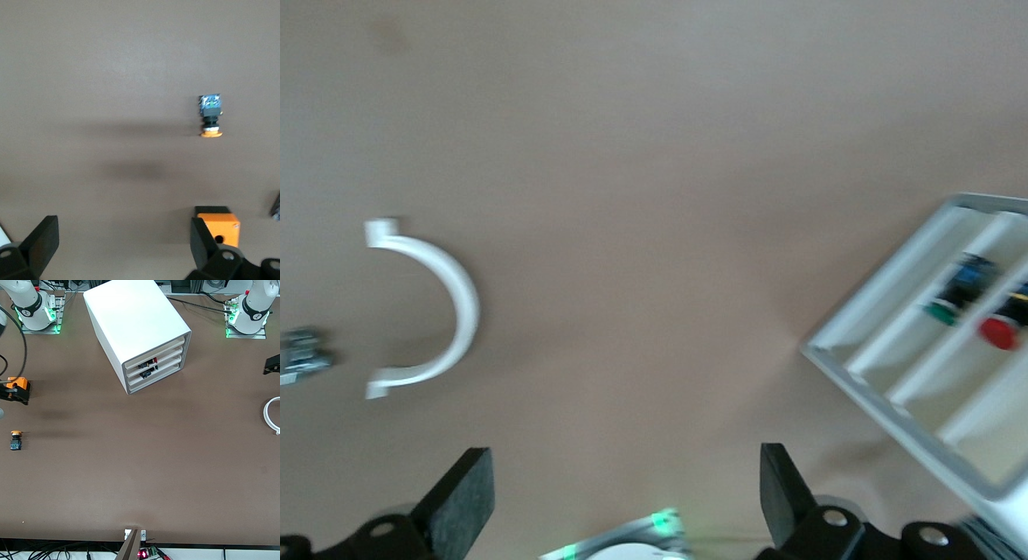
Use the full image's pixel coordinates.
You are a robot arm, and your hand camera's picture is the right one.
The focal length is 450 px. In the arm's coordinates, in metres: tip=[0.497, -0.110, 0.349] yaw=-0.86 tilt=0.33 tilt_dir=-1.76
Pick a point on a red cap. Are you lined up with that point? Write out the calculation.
Red cap: pixel (997, 335)
Going straight down, the gripper lands at: (580, 236)
Error right in the image ≈ 0.381 m
Error up in the image ≈ -0.081 m
Image right, in the arm's axes = (cos(yaw), sin(yaw)) = (cos(-0.86), sin(-0.86)) = (0.652, -0.758)
Image up, in the arm's axes = (-sin(yaw), cos(yaw)) = (0.758, 0.652)
Move = error right · image right + error up · image up = 0.381 · (0.652, -0.758) + (-0.081) · (0.758, 0.652) = (0.187, -0.342) m
New position = tip + move = (0.497, -0.110) + (0.187, -0.342) = (0.684, -0.452) m
Distance to move = √(0.187² + (-0.342)²) = 0.390 m
Lined up (within 0.02 m)? 0.390 ≥ 0.02, so no
